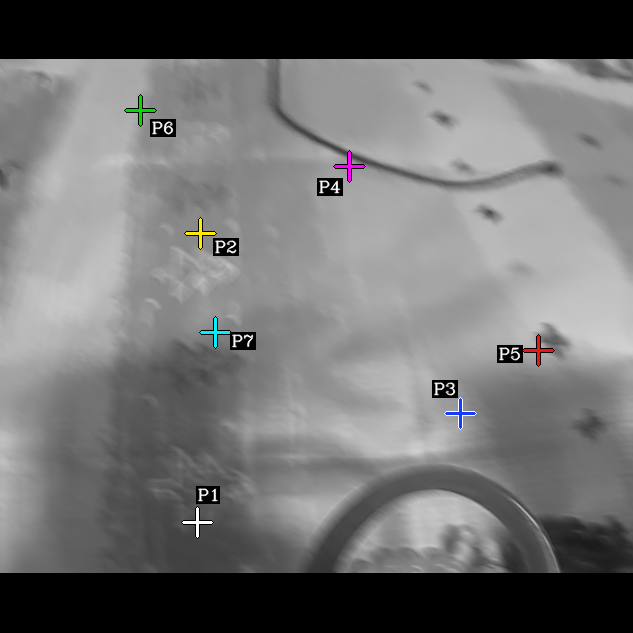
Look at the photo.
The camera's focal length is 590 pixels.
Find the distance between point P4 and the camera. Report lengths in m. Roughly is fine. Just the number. 0.40
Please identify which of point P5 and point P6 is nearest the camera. point P5
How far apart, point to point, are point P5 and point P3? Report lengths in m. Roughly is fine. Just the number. 0.07
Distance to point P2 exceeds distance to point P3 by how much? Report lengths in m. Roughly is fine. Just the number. 0.07
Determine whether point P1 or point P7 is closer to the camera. point P1
